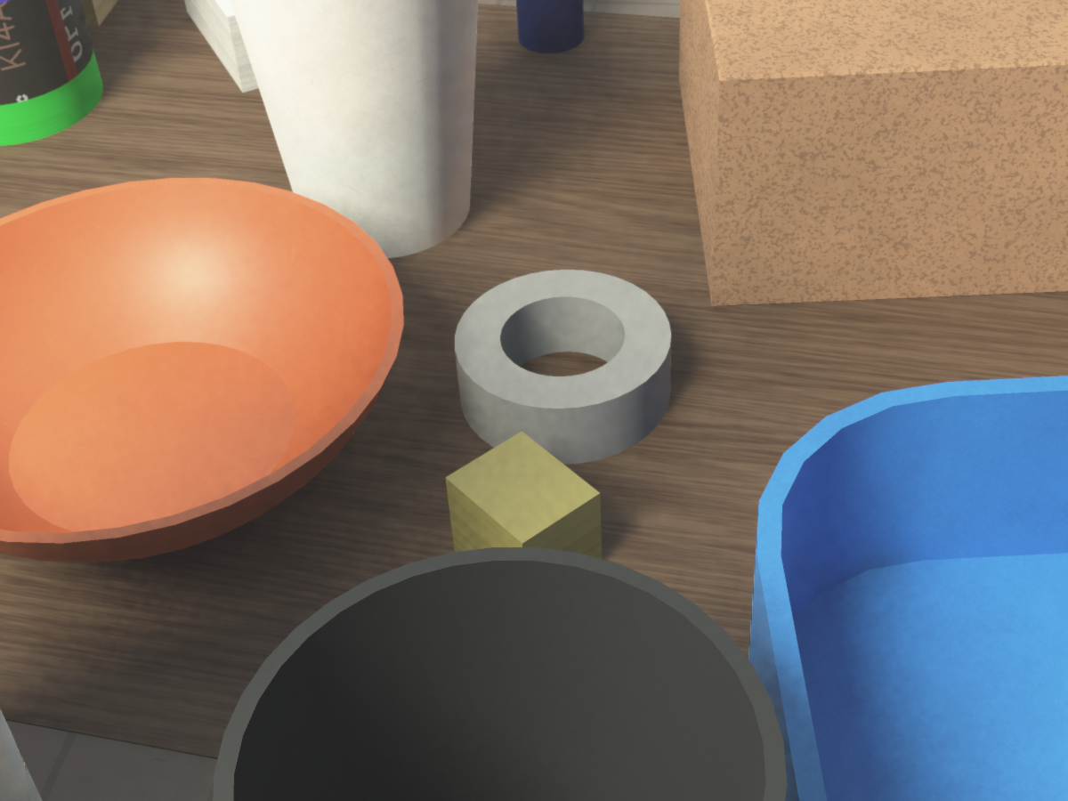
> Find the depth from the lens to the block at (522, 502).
approximately 344 mm
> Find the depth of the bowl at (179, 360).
approximately 418 mm
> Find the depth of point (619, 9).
approximately 562 mm
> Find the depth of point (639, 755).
approximately 268 mm
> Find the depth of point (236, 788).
approximately 225 mm
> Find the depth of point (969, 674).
approximately 329 mm
